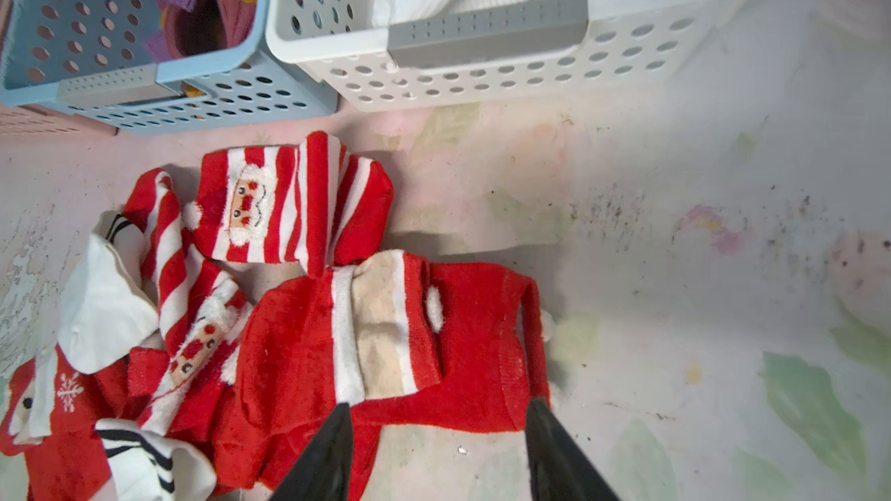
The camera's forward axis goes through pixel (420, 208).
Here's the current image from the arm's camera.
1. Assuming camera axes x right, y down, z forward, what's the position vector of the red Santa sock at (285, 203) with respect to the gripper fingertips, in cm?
(-10.1, -6.1, 14.2)
